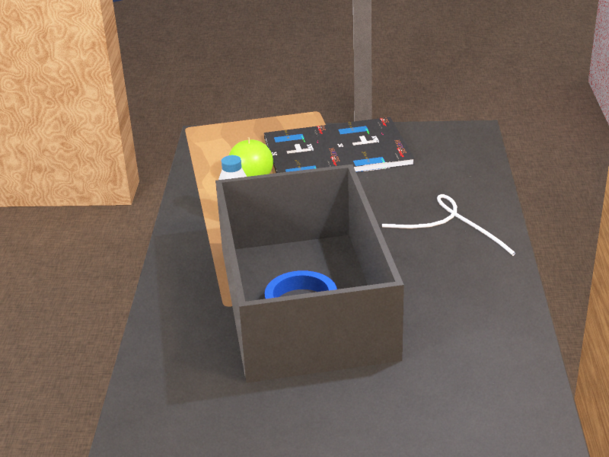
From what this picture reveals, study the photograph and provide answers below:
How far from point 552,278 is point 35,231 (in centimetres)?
148.1

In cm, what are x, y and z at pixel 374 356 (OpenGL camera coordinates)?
(8.9, -16.1, -127.1)

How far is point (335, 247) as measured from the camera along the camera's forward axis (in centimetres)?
149.4

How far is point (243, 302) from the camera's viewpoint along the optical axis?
3.934 ft

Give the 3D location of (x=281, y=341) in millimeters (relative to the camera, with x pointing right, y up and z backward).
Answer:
(-28, -138, -1233)

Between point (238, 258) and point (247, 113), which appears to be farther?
point (247, 113)

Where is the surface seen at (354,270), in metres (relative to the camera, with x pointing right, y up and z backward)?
(0.071, -0.059, -1.446)

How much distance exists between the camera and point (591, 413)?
2.045m

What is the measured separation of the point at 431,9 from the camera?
14.124ft

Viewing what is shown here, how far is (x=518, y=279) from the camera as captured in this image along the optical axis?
141.7 centimetres

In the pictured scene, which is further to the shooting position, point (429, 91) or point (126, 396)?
point (429, 91)

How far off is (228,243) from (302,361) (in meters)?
0.182

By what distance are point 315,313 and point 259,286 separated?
0.720 feet

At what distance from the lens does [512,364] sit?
1270mm

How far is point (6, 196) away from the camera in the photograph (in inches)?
120.43

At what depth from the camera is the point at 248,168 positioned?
162.3 cm

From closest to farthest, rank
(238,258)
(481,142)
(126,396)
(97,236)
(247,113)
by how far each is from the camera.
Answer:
(126,396) → (238,258) → (481,142) → (97,236) → (247,113)

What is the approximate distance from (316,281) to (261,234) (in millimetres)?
142

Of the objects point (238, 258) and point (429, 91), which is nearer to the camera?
point (238, 258)

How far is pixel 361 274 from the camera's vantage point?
143.6 centimetres

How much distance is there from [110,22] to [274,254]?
1.548m

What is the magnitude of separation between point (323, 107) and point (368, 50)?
0.556m

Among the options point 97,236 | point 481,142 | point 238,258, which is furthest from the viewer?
point 97,236
